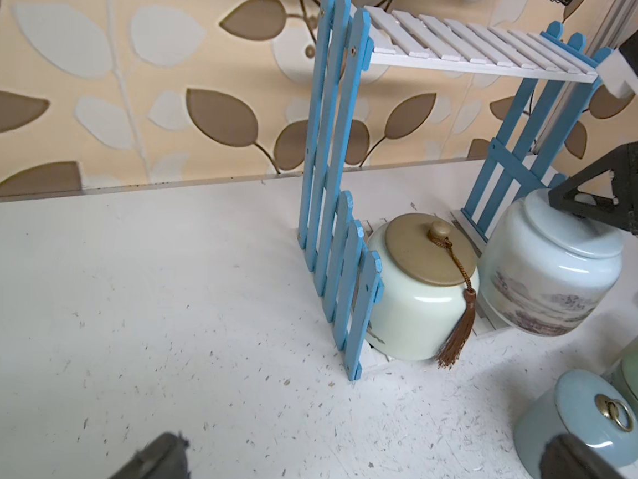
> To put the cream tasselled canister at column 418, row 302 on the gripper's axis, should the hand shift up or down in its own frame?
Down
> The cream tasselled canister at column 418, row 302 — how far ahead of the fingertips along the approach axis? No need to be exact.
226 millimeters
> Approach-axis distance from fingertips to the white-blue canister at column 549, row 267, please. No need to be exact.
236 millimeters
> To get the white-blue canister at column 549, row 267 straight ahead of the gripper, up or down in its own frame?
Down
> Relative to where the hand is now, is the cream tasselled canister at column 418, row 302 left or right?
Right
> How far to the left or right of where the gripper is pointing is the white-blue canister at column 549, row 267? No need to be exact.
Right by 168 millimeters
